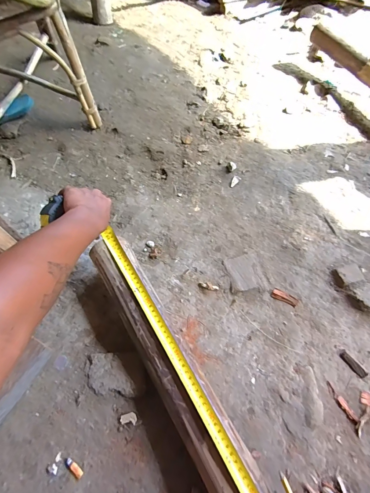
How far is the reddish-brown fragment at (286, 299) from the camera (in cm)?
59.4
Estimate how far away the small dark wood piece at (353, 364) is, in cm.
53.3
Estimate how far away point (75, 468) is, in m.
0.45
